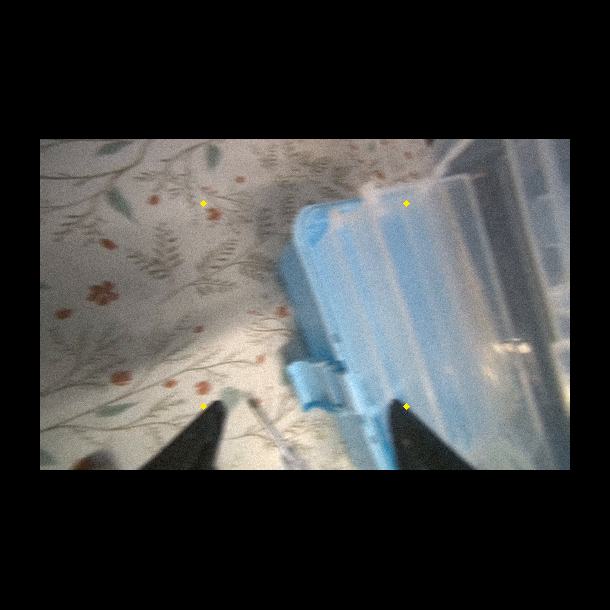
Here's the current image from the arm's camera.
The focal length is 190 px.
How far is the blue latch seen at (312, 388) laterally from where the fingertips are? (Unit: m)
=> right: 0.008
